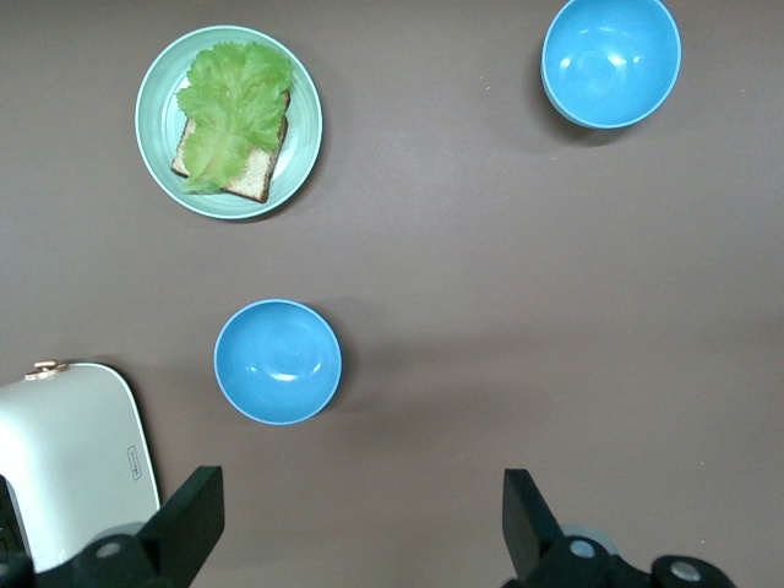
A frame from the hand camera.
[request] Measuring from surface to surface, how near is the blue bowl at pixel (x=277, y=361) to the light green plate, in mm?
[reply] 92 mm.
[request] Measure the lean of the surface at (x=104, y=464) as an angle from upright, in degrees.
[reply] 0 deg.
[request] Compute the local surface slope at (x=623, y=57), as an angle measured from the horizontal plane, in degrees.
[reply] 15 deg.
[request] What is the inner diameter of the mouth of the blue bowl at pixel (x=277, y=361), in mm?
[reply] 119 mm.
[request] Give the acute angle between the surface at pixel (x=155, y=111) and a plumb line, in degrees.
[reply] 56 deg.
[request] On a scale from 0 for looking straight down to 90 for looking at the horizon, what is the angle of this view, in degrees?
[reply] 6 deg.
